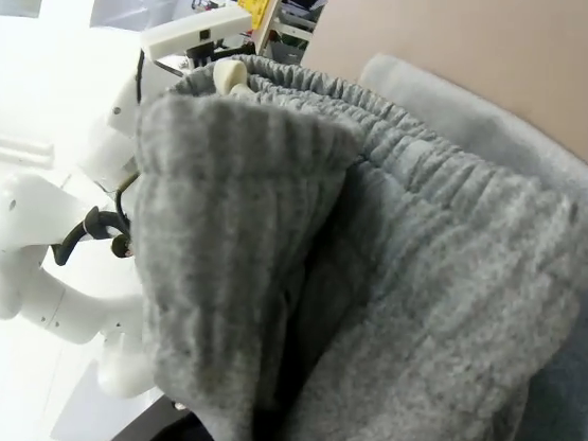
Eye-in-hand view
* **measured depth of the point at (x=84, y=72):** 314.5 centimetres
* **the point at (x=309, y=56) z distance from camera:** 59.9 centimetres
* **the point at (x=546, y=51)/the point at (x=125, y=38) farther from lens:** The point at (x=125, y=38)
